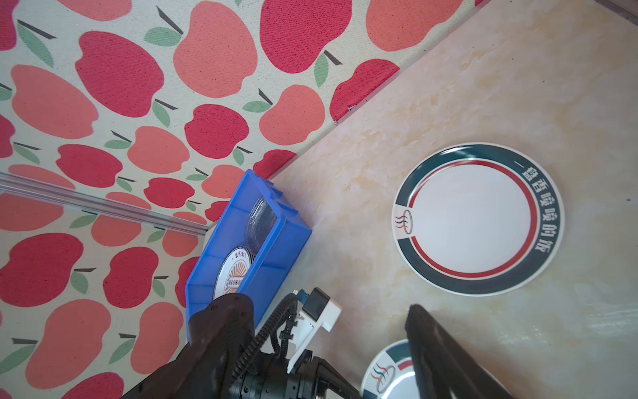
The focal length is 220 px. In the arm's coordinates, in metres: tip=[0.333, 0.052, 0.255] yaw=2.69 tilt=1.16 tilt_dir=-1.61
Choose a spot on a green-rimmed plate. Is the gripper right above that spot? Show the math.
Green-rimmed plate: at (479, 215)
Where the gripper would land: (468, 323)
Error right in the picture ≈ 0.047 m
Error up in the picture ≈ 0.109 m
Picture right, in the arm's axes = (cos(yaw), sin(yaw)) = (cos(2.69), sin(2.69)) = (-0.900, 0.436)
Picture up, in the arm's axes = (-sin(yaw), cos(yaw)) = (-0.436, -0.900)
Move = error right × picture right + error up × picture up = 0.047 × (-0.900, 0.436) + 0.109 × (-0.436, -0.900) = (-0.090, -0.078) m
Target = tip + move = (0.333, 0.052) + (-0.090, -0.078) = (0.243, -0.026) m
Distance to move = √((-0.090)² + (-0.078)²) = 0.119 m
Lined up (within 0.02 m)? 0.119 ≥ 0.02, so no
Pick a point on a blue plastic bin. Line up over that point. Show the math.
Blue plastic bin: at (289, 236)
Where the gripper would land: (468, 323)
Error right in the picture ≈ -0.264 m
Error up in the picture ≈ 0.149 m
Picture right, in the arm's axes = (cos(yaw), sin(yaw)) = (cos(2.69), sin(2.69)) = (-0.900, 0.436)
Picture up, in the arm's axes = (-sin(yaw), cos(yaw)) = (-0.436, -0.900)
Move = error right × picture right + error up × picture up = -0.264 × (-0.900, 0.436) + 0.149 × (-0.436, -0.900) = (0.173, -0.249) m
Target = tip + move = (0.333, 0.052) + (0.173, -0.249) = (0.506, -0.197) m
Distance to move = √(0.173² + (-0.249)²) = 0.303 m
Lined up already (within 0.02 m)? 0.303 ≥ 0.02, so no
